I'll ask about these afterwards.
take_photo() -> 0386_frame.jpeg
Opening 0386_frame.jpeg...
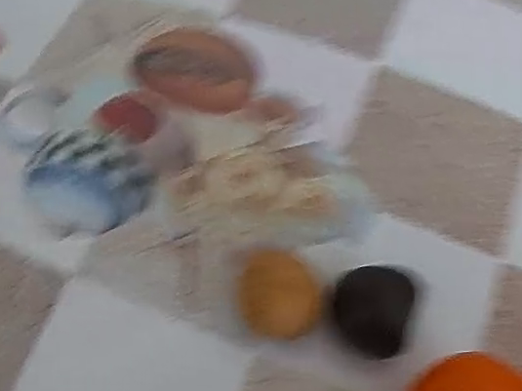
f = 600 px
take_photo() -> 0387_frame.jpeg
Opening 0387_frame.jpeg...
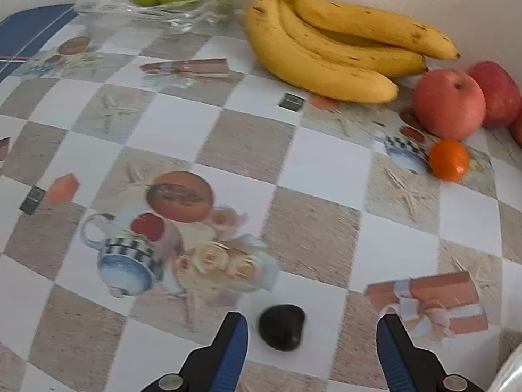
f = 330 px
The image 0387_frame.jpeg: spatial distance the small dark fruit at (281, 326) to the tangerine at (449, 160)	18.6 cm
